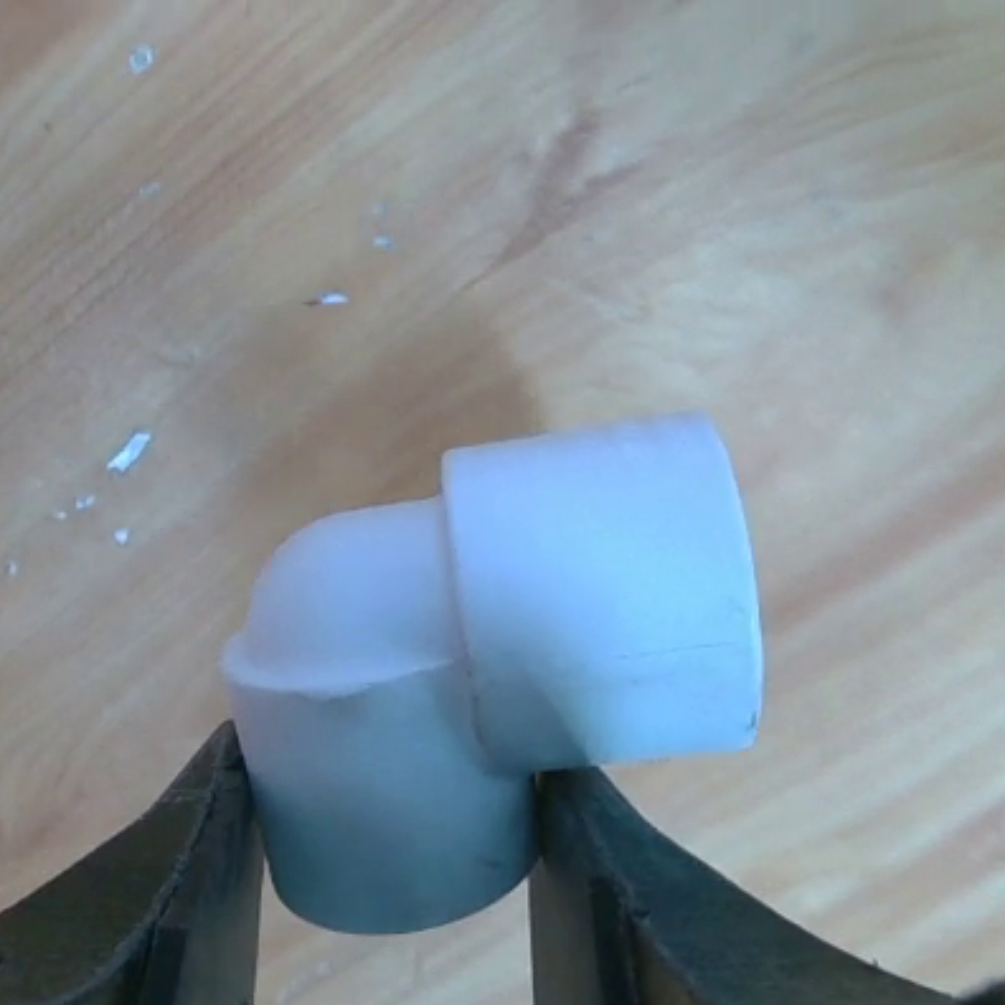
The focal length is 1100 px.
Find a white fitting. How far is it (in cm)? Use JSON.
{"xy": [501, 633], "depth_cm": 11.2}
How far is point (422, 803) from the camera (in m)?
0.12
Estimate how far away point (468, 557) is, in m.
0.11
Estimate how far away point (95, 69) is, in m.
0.15
